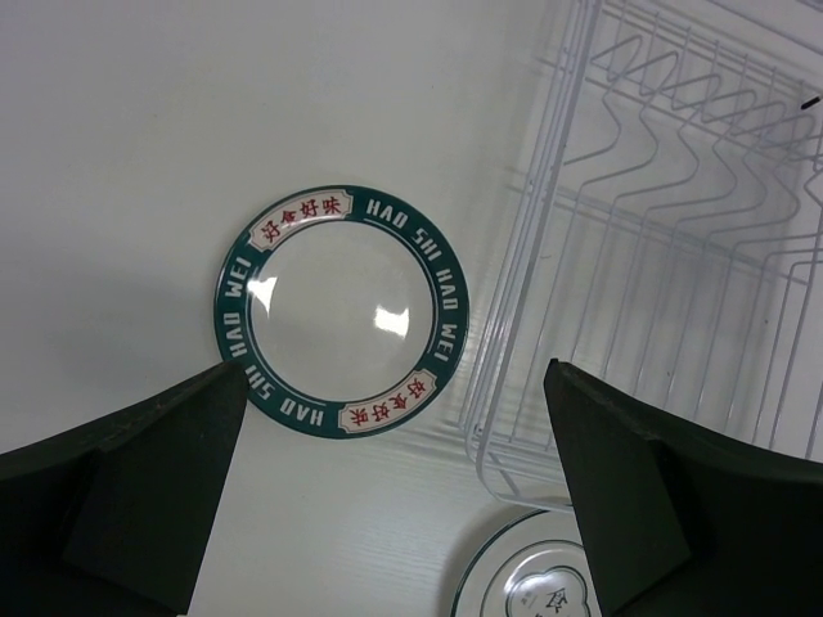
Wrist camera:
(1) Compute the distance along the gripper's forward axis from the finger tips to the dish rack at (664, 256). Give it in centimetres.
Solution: About 22.7 cm
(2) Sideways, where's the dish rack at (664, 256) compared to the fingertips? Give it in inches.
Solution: Right: 8.7 in
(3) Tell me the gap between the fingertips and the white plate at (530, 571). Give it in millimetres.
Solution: About 330 mm
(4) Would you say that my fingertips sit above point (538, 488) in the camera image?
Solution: Yes
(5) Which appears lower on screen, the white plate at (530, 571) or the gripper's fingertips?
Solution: The white plate at (530, 571)
